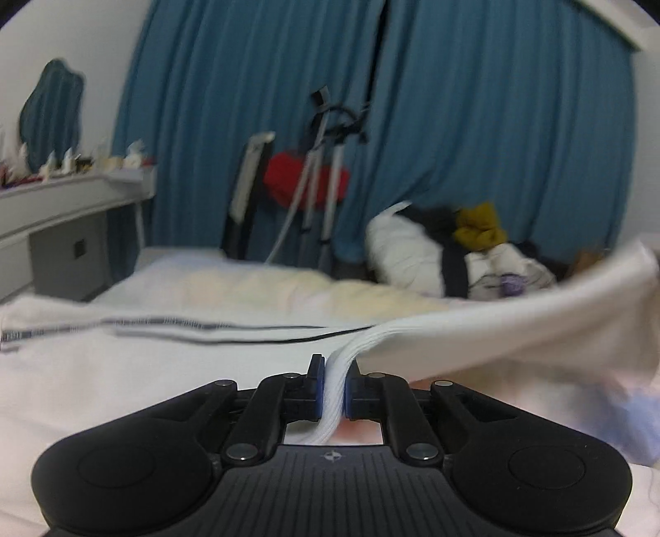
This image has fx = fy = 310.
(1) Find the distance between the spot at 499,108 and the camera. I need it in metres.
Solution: 1.22 meters
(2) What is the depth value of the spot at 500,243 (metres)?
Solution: 1.05 meters
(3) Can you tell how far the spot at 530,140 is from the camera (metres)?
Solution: 1.25 meters
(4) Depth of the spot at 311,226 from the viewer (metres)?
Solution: 1.47 meters
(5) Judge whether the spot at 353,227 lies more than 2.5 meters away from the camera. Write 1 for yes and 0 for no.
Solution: 0
